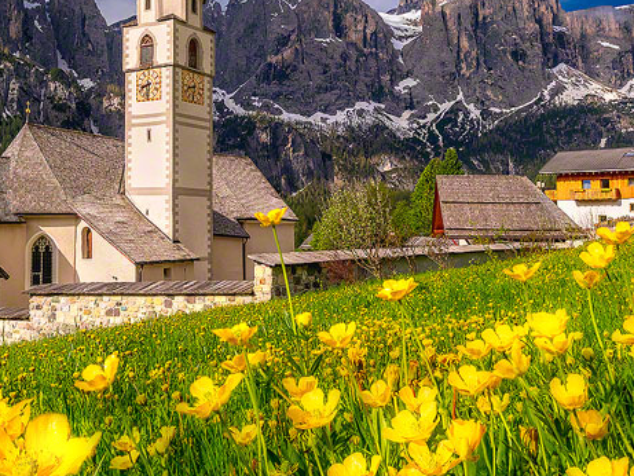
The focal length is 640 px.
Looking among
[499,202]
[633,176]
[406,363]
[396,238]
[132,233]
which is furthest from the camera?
[633,176]

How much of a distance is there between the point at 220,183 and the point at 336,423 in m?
36.7

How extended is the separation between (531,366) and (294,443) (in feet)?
3.42

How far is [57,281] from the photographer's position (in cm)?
2829

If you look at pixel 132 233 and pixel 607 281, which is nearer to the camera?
pixel 607 281

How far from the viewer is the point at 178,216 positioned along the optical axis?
96.5 ft

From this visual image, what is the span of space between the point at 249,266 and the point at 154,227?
28.2 ft

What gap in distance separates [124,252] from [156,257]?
1.28 m

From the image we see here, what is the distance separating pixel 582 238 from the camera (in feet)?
103

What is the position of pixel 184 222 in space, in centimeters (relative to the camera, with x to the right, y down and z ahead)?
(-610, -78, 2994)

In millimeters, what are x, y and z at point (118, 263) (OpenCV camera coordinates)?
(-8163, 1003, 26841)

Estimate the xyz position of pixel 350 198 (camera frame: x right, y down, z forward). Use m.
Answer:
(2.48, -3.00, 48.15)

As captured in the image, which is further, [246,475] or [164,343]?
[164,343]

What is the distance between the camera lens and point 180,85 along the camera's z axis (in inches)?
1172

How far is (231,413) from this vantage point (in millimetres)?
2641

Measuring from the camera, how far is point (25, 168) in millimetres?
30142

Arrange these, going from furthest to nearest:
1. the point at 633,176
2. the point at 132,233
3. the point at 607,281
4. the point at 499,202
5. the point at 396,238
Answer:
the point at 633,176, the point at 499,202, the point at 396,238, the point at 132,233, the point at 607,281

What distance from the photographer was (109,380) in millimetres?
1914

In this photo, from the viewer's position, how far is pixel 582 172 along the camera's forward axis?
224ft

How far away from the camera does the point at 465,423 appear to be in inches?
46.6

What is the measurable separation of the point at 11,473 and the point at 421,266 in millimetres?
24359

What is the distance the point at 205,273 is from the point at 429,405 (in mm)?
29760

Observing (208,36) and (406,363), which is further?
(208,36)
